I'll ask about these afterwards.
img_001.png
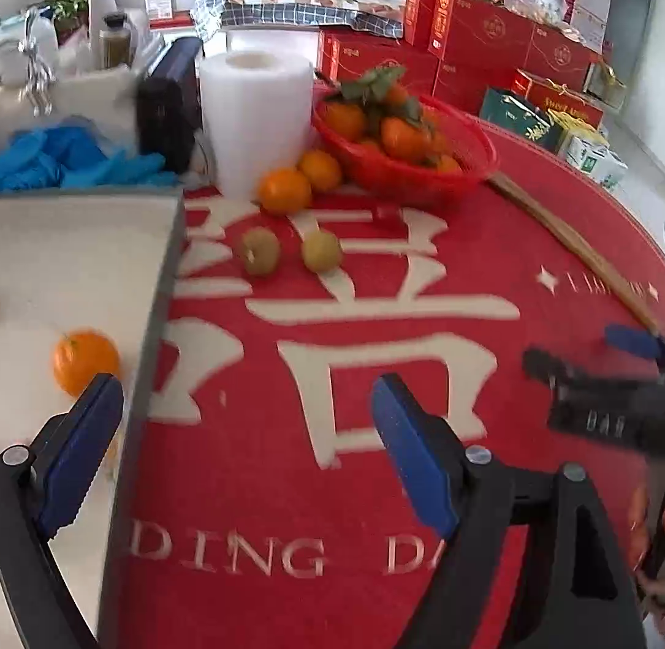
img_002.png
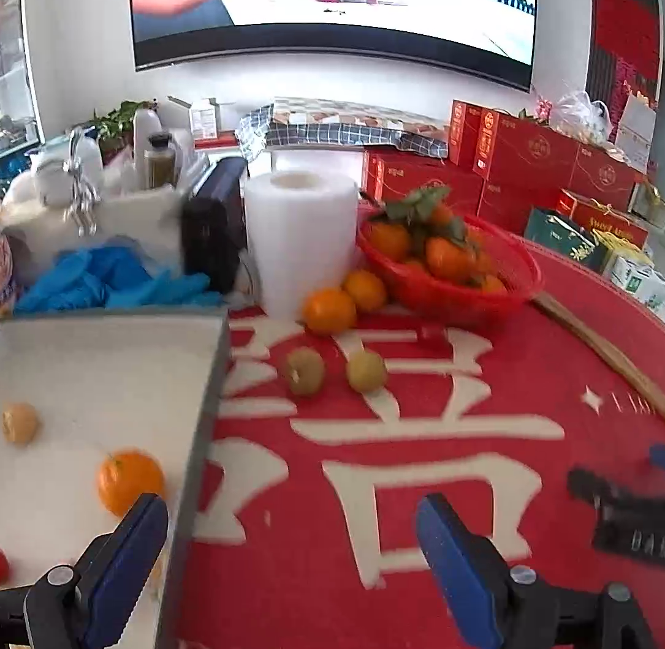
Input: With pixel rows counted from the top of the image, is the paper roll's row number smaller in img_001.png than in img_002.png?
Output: yes
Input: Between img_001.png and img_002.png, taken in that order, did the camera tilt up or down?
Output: up
